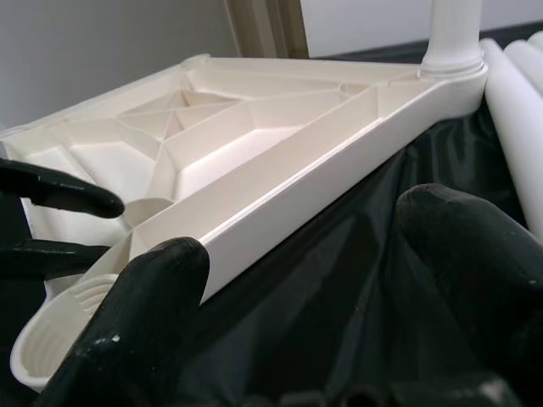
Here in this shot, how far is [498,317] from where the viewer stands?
0.062 metres

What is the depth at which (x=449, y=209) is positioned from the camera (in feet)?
0.259

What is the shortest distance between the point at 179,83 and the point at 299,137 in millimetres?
317

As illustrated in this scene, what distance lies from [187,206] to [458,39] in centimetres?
21.6

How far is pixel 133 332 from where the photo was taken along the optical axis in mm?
62

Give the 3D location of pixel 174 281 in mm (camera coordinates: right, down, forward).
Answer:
(-22, 19, 77)

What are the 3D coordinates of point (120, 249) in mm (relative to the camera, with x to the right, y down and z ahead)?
(-68, 23, 155)

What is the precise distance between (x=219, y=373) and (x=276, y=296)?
0.041 meters

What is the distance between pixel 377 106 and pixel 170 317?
22.0cm

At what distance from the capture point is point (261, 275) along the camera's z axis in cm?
17.3

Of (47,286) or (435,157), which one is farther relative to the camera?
(435,157)

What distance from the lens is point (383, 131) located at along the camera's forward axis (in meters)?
0.212

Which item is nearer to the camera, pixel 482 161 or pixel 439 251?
pixel 439 251

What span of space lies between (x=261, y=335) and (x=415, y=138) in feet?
0.573

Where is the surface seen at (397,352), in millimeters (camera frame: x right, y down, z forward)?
(47, 57, 127)

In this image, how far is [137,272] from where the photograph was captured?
74 millimetres

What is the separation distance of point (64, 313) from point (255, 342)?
0.075 m

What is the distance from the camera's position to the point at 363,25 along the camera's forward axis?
494mm

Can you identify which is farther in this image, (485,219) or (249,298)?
(249,298)

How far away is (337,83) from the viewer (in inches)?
11.47

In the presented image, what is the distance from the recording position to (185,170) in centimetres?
27.9

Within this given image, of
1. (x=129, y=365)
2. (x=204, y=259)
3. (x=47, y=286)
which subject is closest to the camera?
(x=129, y=365)

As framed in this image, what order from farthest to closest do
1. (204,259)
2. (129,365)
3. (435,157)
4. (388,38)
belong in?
(388,38)
(435,157)
(204,259)
(129,365)
